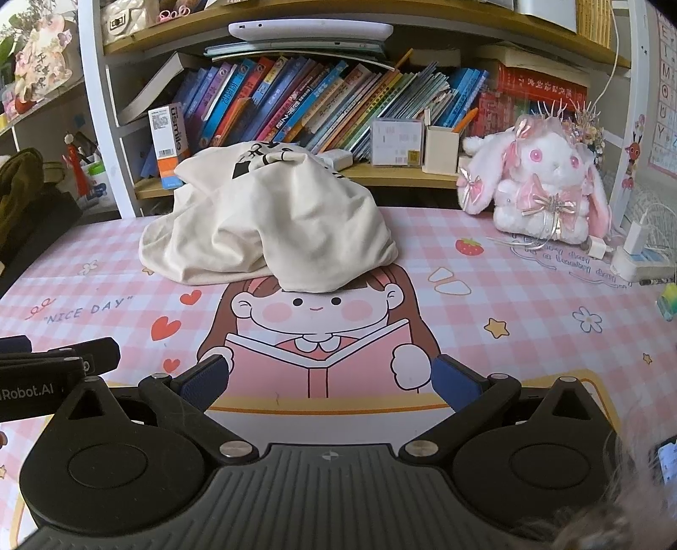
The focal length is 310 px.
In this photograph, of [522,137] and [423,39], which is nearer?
[522,137]

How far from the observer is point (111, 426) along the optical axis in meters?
0.053

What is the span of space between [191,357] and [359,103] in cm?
43.5

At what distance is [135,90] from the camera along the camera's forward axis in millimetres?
465

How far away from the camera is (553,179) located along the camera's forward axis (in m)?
0.322

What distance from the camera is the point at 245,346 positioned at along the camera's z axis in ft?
0.850

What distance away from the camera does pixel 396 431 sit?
19.3cm

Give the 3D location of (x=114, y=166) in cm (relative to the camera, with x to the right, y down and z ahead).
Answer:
(-37.3, -20.4, 43.6)

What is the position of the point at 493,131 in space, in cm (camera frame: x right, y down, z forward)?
(27.6, -25.1, 43.0)

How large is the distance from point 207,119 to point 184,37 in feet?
0.591

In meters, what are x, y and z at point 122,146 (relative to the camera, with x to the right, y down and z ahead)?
(-0.370, -0.246, 0.446)

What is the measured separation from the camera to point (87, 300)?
0.313m

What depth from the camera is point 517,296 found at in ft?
0.956

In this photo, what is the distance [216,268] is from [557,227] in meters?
0.427

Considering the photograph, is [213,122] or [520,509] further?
[213,122]

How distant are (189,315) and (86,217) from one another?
51.8cm

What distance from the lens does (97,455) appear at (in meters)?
0.043

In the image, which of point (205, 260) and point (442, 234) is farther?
point (442, 234)

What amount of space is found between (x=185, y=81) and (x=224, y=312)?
43.7 cm

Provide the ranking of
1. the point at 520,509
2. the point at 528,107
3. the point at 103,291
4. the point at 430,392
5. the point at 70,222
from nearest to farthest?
the point at 520,509, the point at 430,392, the point at 103,291, the point at 528,107, the point at 70,222

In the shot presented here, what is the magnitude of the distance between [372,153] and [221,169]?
0.235 m

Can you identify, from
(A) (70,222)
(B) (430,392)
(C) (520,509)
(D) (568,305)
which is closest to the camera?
(C) (520,509)

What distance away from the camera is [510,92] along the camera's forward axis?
397 millimetres
